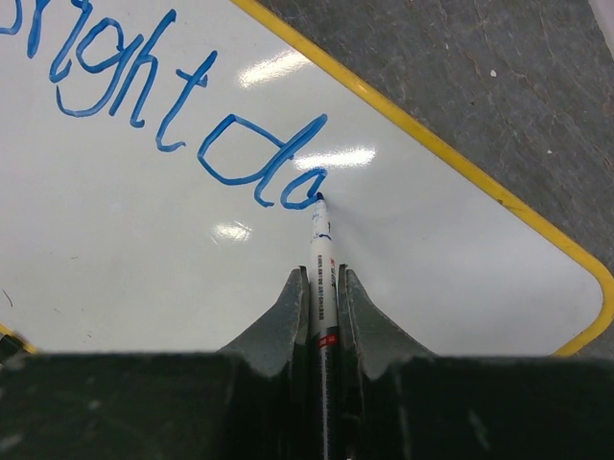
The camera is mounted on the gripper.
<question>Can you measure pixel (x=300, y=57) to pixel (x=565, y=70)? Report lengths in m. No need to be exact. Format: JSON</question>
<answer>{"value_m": 0.39}</answer>
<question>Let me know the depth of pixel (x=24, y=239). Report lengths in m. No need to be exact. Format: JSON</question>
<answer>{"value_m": 0.26}</answer>
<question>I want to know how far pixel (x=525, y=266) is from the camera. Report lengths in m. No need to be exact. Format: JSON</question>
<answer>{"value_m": 0.18}</answer>
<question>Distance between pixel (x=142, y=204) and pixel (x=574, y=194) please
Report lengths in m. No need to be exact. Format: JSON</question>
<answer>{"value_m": 0.40}</answer>
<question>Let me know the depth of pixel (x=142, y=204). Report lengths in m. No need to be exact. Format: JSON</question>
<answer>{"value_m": 0.23}</answer>
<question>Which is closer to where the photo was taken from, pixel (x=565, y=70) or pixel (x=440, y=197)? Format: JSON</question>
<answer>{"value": "pixel (x=440, y=197)"}</answer>
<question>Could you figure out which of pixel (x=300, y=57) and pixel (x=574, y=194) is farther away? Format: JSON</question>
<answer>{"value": "pixel (x=574, y=194)"}</answer>
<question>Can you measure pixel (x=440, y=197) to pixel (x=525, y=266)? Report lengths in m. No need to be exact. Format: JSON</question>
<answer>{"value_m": 0.05}</answer>
